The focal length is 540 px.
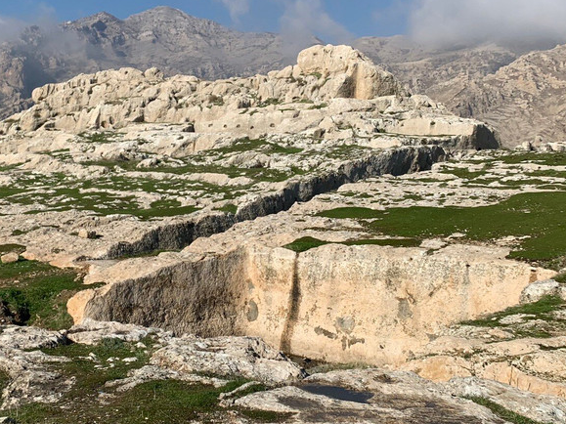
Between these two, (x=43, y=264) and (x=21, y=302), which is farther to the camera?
(x=43, y=264)

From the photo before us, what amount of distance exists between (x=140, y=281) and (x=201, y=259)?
13.5 feet

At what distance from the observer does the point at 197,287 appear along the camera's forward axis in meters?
29.8

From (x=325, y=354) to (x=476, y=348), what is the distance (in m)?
12.0

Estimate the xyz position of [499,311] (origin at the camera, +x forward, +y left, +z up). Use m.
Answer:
(23.93, -8.92, -4.10)

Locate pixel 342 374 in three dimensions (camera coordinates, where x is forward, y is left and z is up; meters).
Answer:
(17.43, -1.79, -5.06)

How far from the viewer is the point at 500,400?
15.0 metres

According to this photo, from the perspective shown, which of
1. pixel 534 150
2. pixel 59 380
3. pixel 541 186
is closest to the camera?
pixel 59 380

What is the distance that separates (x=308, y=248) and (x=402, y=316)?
623 cm

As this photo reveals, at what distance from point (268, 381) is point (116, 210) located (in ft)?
105

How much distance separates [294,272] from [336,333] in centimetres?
399

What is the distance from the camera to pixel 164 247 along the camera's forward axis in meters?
37.9

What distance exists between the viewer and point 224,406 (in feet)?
44.6

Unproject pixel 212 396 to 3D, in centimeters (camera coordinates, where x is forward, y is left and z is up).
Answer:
(1420, 188, -479)

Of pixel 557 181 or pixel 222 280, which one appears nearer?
pixel 222 280

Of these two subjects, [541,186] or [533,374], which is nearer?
[533,374]

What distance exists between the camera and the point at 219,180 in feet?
195

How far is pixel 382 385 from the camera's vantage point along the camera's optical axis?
16383 millimetres

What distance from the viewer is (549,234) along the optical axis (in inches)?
1234

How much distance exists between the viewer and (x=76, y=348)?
18345 mm

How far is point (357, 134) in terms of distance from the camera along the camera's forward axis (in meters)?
78.8

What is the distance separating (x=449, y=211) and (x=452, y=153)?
1709 inches

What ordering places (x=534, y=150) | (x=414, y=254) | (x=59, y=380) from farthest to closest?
(x=534, y=150) > (x=414, y=254) > (x=59, y=380)
